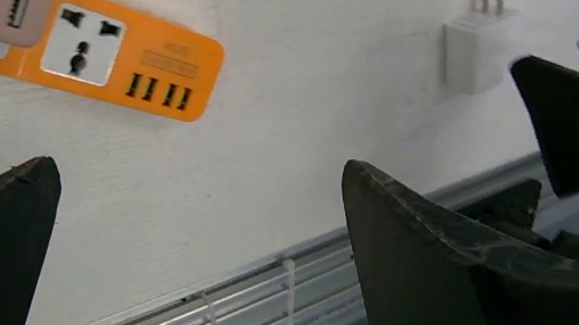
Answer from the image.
Prompt: Would the hand remain short of the white adapter following a 0.46 m forward move along its axis?
Response: No

Prompt: left shift needed to align gripper with the white adapter?
Response: No

